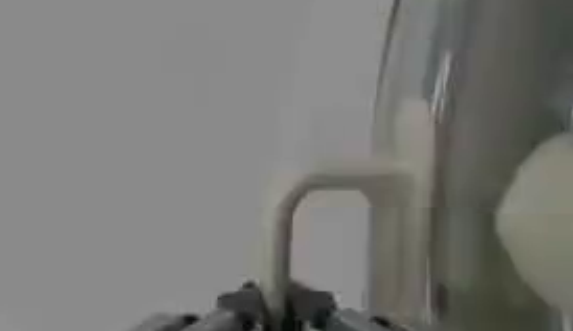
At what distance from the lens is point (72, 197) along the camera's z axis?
0.54 m

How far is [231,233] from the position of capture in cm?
55.3

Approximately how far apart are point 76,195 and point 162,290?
0.335 ft

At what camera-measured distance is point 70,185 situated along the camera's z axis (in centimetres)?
53.8

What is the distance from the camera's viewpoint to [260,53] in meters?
0.53

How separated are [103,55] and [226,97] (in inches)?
3.97

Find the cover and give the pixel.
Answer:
[494,76]

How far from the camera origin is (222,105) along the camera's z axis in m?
0.54

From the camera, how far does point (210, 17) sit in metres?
0.52

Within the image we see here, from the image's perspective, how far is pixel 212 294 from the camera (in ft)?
1.84

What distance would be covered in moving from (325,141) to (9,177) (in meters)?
0.25

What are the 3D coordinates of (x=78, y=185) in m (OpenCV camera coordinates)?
(-0.166, 0.015, 0.539)

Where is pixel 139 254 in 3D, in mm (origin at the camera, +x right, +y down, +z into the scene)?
(-119, 71, 550)

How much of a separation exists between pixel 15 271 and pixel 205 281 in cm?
15.3

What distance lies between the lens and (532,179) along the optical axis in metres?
0.27
